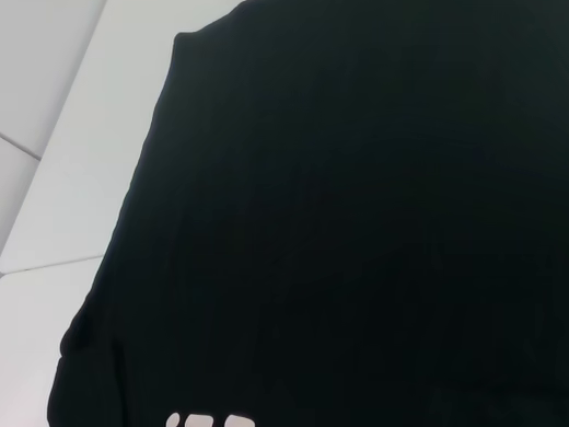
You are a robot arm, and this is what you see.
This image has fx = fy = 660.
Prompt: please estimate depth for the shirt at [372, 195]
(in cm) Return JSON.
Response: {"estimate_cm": 47}

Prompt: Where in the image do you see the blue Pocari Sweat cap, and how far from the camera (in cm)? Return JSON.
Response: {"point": null, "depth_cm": null}

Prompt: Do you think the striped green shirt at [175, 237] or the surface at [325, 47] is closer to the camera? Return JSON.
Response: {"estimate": null}

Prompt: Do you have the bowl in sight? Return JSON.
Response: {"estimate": false}

